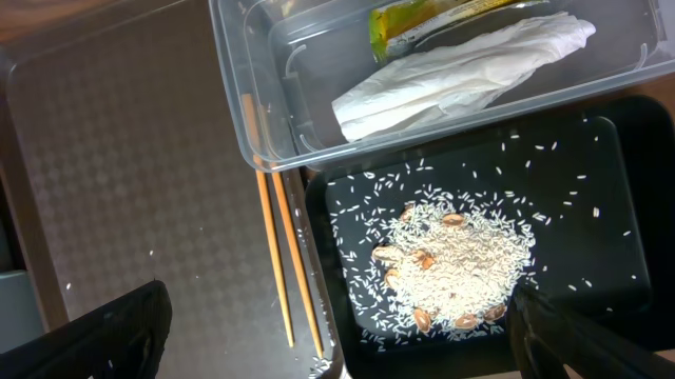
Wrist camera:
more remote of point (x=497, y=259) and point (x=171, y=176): point (x=171, y=176)
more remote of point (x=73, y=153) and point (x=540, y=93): point (x=73, y=153)
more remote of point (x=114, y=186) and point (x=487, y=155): point (x=114, y=186)
